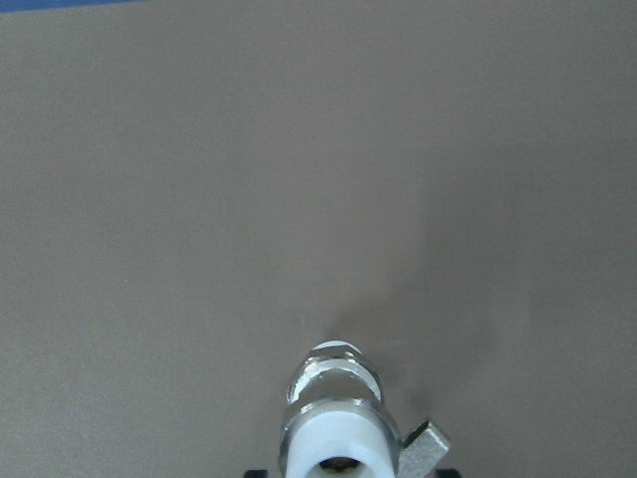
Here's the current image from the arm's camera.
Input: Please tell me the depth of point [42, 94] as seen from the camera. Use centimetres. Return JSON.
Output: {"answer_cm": 22.1}
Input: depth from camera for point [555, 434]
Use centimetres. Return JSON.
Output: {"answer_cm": 23.0}
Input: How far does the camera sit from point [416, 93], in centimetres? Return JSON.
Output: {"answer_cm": 21.7}
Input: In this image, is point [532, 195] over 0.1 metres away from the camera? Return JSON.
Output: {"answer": true}
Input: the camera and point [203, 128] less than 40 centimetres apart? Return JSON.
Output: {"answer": true}
